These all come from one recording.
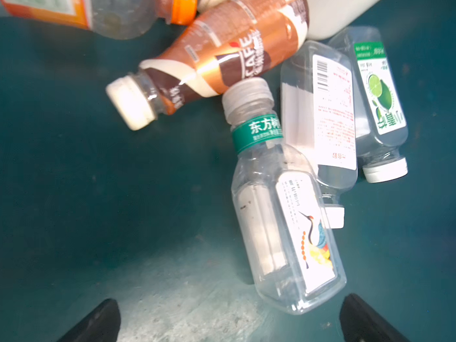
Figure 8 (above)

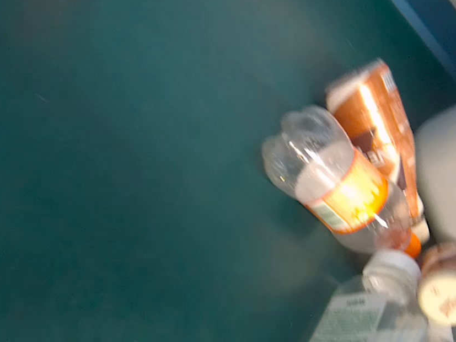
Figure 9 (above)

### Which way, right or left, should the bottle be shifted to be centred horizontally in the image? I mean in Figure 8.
left

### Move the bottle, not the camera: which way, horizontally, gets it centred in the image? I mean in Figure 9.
left

